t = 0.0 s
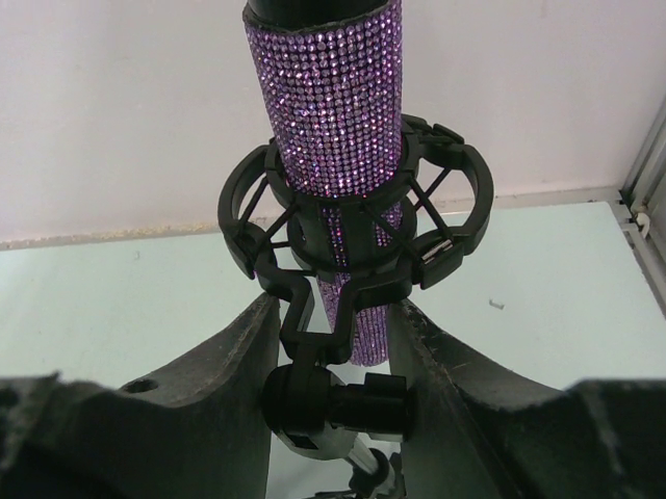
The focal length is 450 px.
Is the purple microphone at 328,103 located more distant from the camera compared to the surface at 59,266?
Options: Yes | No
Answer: No
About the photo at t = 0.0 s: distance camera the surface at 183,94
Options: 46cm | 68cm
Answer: 46cm
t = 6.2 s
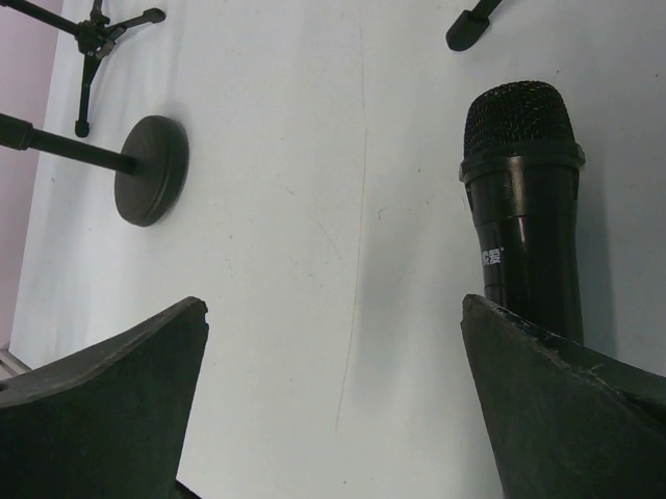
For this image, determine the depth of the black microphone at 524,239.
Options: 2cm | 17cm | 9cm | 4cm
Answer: 17cm
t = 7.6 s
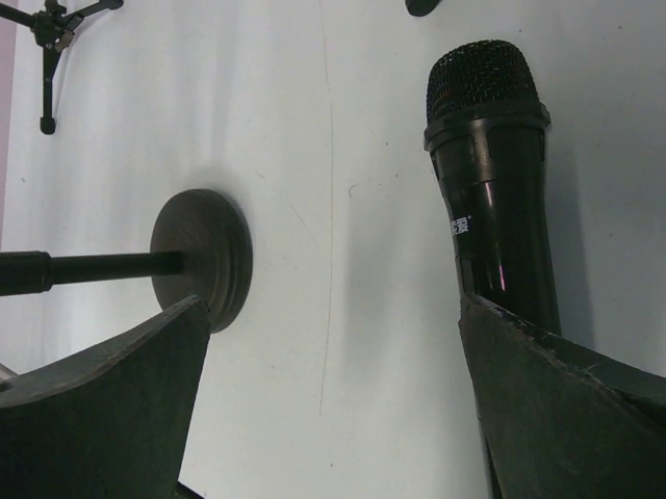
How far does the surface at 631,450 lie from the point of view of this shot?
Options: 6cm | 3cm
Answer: 6cm
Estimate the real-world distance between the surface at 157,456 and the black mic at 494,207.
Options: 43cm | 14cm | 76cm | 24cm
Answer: 14cm
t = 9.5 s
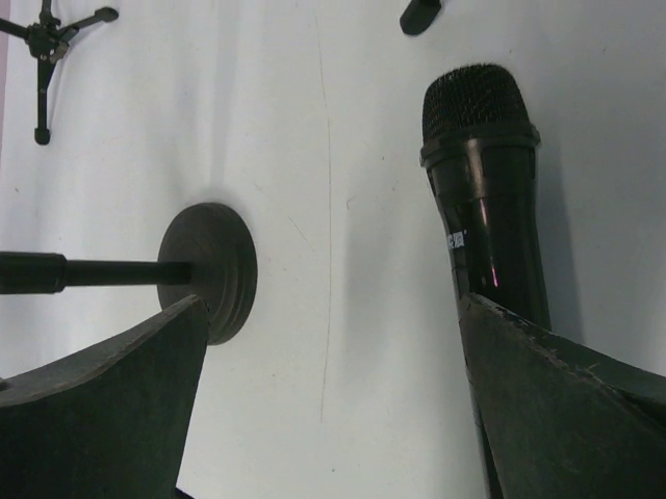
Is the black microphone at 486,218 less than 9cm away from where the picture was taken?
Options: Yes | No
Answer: No
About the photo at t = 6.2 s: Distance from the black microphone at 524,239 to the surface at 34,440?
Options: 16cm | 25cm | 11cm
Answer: 16cm
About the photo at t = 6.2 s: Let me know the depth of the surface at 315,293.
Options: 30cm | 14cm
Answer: 30cm
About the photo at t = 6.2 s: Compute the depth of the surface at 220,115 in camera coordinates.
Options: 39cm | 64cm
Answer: 39cm
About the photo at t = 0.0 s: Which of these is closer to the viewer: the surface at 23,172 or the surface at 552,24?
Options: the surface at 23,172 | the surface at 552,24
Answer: the surface at 552,24
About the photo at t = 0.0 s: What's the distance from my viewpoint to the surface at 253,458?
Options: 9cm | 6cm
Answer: 9cm
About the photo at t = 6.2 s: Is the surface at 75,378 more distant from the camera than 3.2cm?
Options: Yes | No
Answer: Yes
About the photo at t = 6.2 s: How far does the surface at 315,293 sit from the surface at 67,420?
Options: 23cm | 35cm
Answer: 23cm
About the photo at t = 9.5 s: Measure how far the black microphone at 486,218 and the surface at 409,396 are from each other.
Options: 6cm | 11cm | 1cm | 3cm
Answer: 11cm
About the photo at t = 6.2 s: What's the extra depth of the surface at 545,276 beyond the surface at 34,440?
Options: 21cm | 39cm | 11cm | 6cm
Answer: 11cm
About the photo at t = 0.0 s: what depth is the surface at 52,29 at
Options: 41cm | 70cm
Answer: 41cm
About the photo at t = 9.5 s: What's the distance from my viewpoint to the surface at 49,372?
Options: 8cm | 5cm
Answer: 8cm
